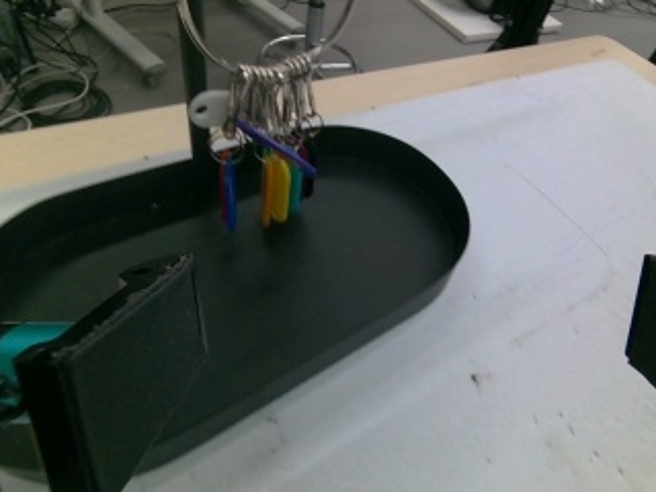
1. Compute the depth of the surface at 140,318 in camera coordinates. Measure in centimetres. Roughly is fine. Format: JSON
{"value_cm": 7}
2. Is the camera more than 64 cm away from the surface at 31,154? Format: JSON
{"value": false}
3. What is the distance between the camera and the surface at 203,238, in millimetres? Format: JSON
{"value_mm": 282}
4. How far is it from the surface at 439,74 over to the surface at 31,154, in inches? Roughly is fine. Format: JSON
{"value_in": 16}
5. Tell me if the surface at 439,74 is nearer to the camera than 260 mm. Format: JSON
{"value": false}
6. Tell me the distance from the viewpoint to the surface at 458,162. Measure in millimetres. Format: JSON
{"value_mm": 372}
